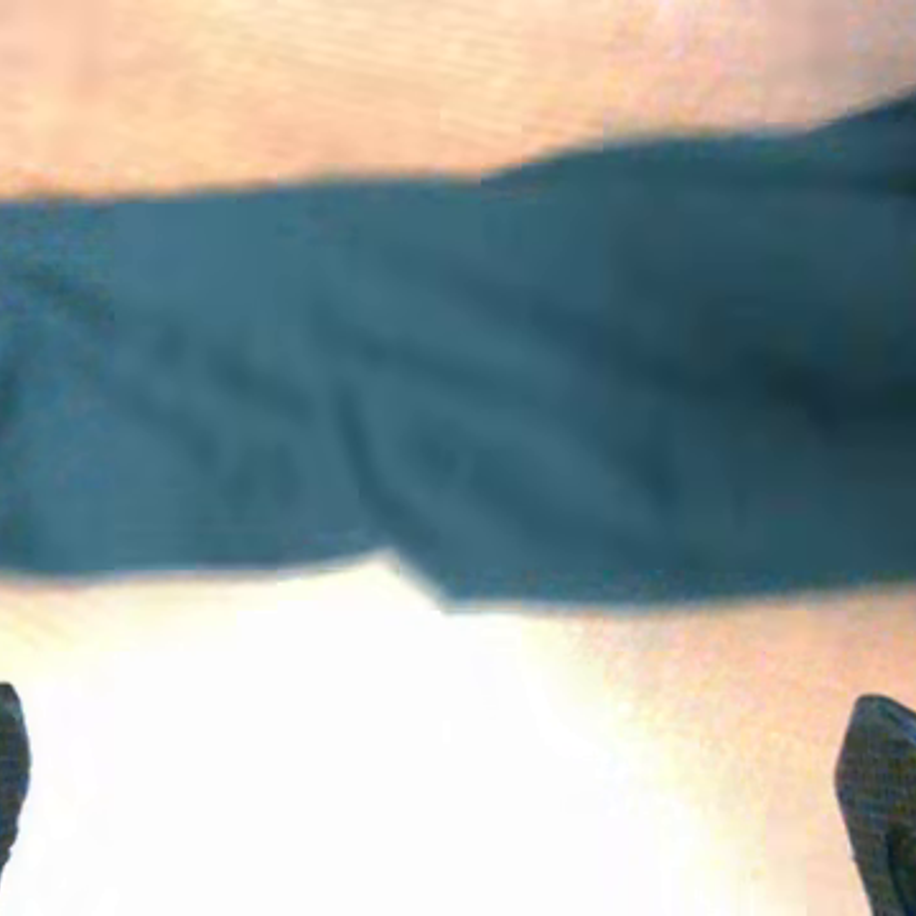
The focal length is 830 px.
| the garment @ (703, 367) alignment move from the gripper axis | 3.7 inches to the right / 0.9 inches down |
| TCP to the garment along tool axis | 8.1 inches |
